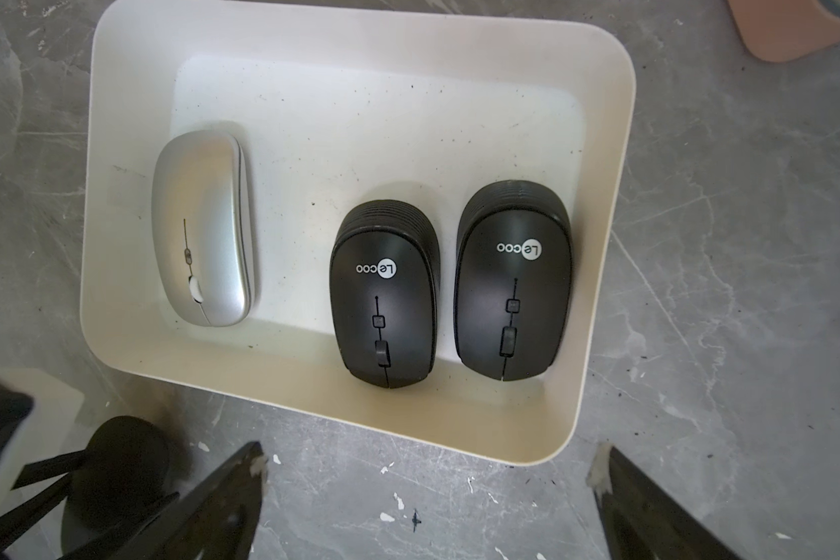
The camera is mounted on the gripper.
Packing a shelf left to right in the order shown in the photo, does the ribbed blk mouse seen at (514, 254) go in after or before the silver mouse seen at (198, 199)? after
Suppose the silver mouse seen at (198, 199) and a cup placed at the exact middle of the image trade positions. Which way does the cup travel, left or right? left
